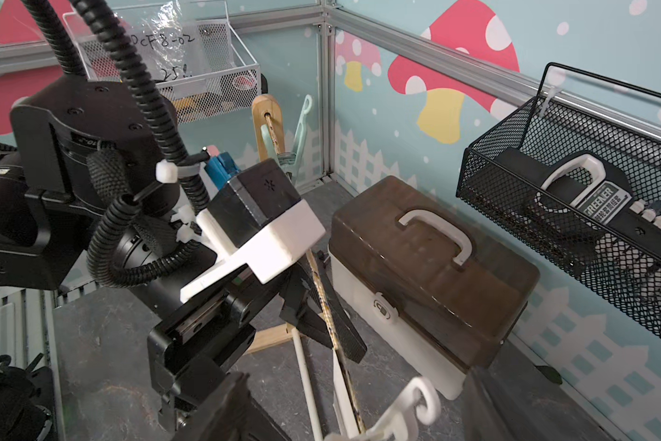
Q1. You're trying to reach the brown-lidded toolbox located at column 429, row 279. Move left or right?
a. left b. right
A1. b

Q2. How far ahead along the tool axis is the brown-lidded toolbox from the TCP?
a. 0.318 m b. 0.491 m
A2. a

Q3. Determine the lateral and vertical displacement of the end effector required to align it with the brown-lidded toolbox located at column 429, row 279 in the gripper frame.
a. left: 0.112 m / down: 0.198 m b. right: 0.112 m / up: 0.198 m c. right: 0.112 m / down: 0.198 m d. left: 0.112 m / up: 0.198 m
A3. c

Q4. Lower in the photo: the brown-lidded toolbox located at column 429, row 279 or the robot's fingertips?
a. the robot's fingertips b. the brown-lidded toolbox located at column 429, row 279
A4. a

